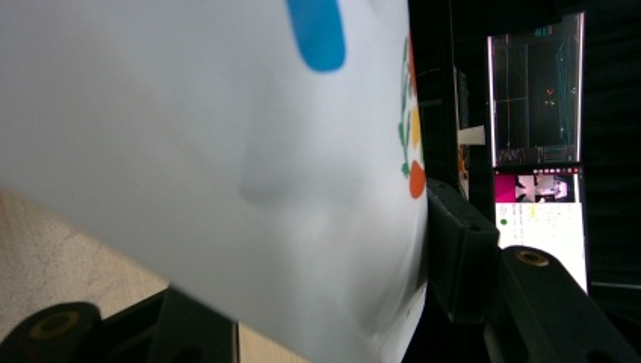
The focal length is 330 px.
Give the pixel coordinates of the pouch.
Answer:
[188,152]

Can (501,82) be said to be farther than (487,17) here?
Yes

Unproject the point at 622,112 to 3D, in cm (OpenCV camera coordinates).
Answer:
(152.4, -34.6, 164.8)

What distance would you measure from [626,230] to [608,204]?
0.169 metres

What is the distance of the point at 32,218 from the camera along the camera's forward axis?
0.134 m

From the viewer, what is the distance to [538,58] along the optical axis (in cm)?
170.8

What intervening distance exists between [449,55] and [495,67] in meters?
0.551

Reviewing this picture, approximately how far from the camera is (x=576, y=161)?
5.872 ft

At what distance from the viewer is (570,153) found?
1.789 meters

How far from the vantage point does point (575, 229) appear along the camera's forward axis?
73.92 inches

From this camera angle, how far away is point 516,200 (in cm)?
194.5

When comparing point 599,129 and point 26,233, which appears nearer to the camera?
point 26,233

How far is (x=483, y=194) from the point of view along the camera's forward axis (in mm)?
1981

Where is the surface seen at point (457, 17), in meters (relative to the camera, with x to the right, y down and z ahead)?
(0.635, -0.758, 1.511)

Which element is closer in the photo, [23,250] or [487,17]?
[23,250]

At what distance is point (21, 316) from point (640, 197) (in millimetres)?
2407

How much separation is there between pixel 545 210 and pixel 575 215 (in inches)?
5.72

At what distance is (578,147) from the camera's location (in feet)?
5.780
